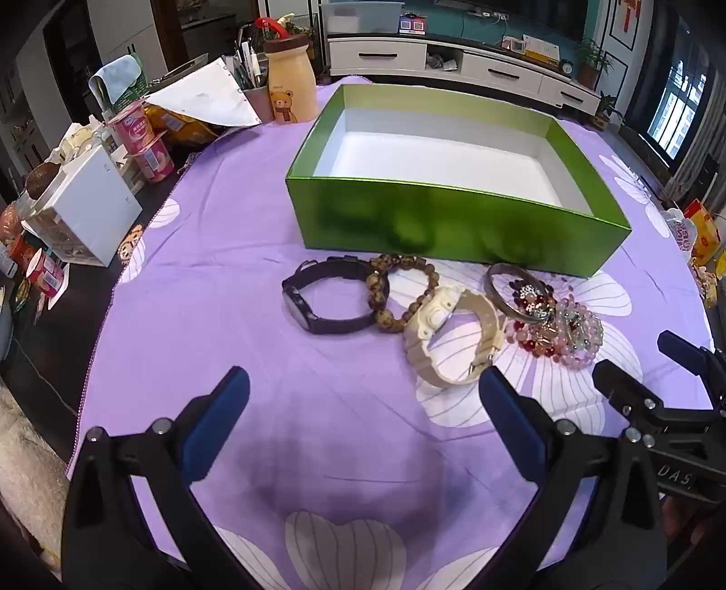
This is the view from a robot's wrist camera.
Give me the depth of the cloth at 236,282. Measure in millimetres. around 213 mm
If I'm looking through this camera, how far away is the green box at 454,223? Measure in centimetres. around 18.2 cm
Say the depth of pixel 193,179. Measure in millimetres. around 293 mm
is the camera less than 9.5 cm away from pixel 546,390 no
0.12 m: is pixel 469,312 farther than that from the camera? yes
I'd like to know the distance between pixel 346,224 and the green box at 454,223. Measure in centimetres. around 7.7 cm
